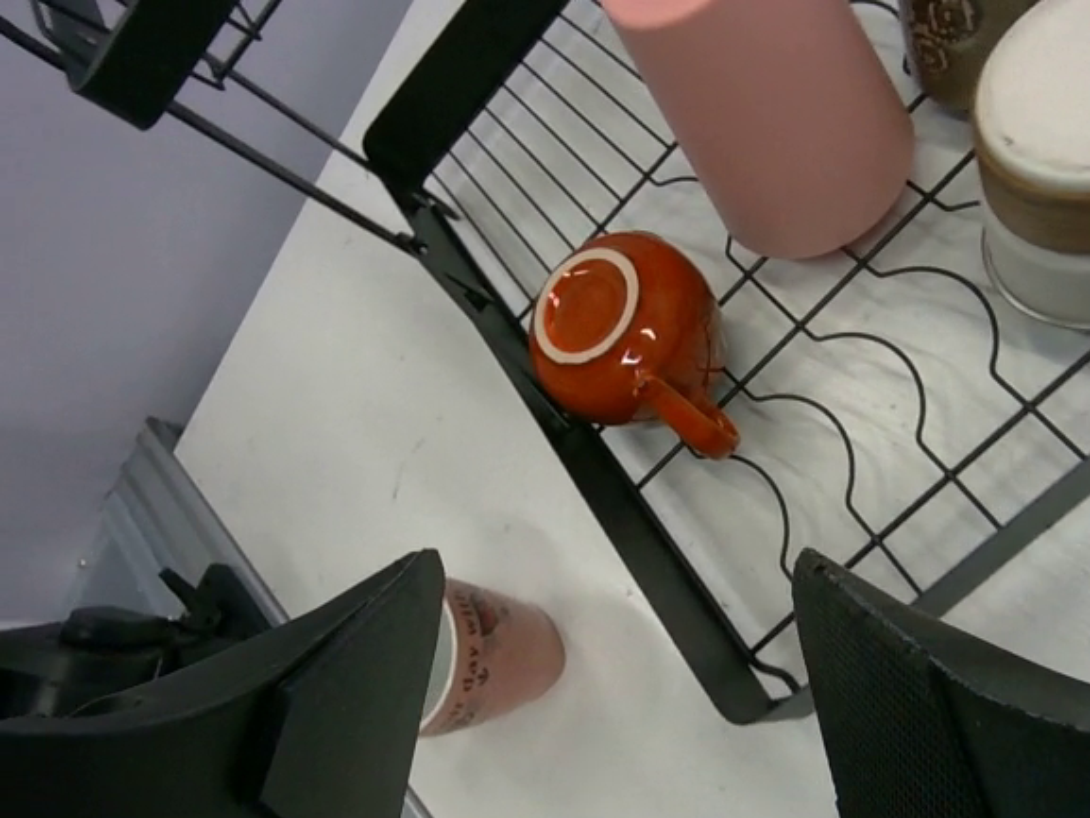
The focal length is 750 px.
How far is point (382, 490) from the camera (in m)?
0.47
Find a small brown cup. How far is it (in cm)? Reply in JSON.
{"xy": [501, 656], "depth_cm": 31.8}
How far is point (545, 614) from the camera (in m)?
0.38
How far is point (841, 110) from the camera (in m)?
0.26
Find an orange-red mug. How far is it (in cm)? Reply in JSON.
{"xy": [628, 348], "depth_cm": 28.6}
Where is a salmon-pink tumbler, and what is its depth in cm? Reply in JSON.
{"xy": [775, 93], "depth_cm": 23.8}
